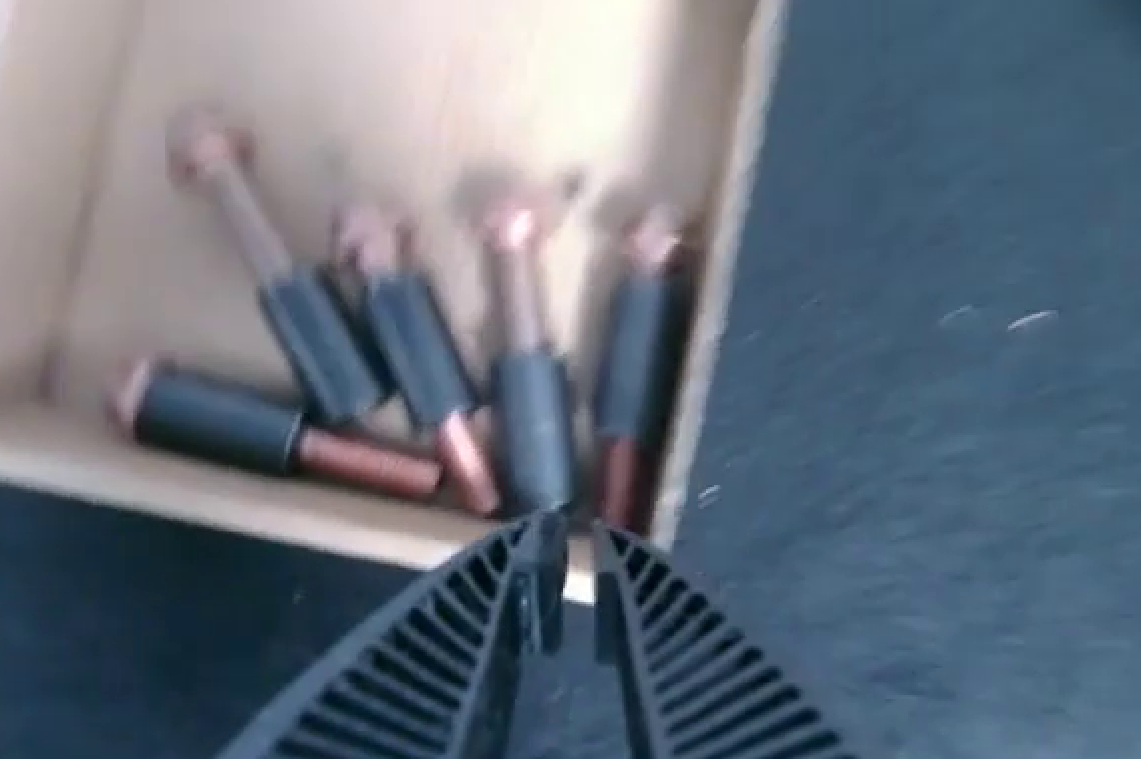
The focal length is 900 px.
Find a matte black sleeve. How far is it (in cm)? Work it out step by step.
Location: (193, 414)
Endpoints: (143, 402), (297, 442)
Size in pixels = √((297 − 143)² + (442 − 402)²) = 159 px
Actual size ≈ 3.5 cm
Distance = focal length × actual size / size in pixels = 900 × 3.5 / 159 = 19.8 cm
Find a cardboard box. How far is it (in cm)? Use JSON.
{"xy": [400, 66], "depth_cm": 21.5}
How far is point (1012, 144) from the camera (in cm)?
21.6
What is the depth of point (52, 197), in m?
0.205
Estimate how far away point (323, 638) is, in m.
0.225
